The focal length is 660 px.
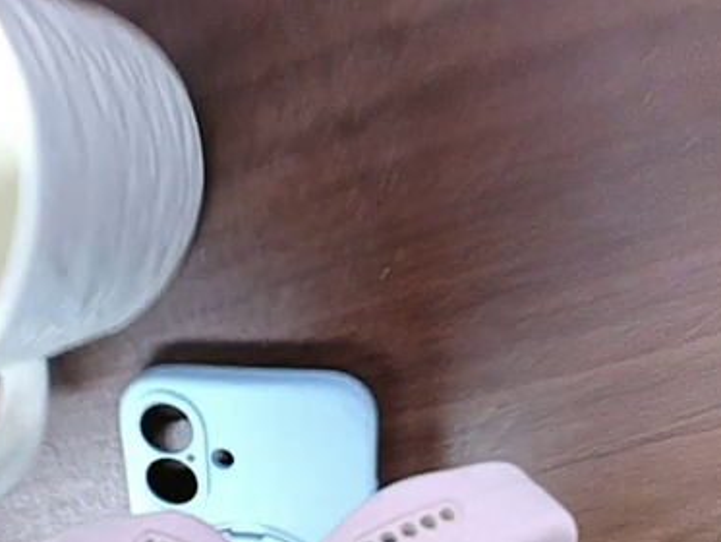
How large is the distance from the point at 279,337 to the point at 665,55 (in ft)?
0.474

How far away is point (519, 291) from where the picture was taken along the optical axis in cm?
18.7

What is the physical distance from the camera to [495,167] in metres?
0.183

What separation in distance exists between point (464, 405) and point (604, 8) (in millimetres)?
125

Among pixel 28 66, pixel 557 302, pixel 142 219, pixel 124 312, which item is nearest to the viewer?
pixel 28 66

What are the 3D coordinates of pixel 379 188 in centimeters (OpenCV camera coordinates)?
(0.6, -2.3, 18.5)

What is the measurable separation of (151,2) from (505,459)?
176mm

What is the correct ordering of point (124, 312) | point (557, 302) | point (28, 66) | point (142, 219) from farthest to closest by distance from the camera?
point (557, 302) → point (124, 312) → point (142, 219) → point (28, 66)

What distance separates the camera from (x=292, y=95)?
0.182 metres

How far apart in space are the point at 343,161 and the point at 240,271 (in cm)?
4.4

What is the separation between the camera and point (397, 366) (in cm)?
19.1

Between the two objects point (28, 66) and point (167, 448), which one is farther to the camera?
point (167, 448)

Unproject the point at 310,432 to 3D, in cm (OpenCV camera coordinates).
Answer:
(-1.4, 4.5, 18.0)

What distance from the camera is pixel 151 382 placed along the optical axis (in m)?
0.182

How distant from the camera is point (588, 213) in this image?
0.603 ft

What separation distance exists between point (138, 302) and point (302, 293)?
0.155ft

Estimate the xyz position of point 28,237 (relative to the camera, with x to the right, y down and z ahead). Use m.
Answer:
(-0.057, -0.006, 0.103)

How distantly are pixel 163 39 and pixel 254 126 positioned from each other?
39 mm

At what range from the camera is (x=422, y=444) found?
0.638 ft

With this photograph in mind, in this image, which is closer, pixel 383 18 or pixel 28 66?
pixel 28 66

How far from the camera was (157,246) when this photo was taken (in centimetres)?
16.1

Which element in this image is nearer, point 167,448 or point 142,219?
point 142,219

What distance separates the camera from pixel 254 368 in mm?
193
